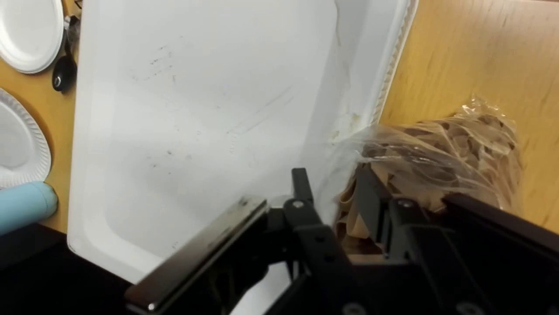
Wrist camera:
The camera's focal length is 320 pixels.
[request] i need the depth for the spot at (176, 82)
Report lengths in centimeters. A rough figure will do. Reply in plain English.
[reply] Seen from the camera, the spot at (176, 82) lies at a depth of 29 centimetres.
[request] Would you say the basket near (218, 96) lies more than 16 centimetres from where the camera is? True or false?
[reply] True.
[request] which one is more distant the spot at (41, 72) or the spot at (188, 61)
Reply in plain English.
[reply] In this photo, of the spot at (41, 72) and the spot at (188, 61), the more distant one is the spot at (41, 72).
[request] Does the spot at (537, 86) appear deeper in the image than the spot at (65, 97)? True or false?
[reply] False.
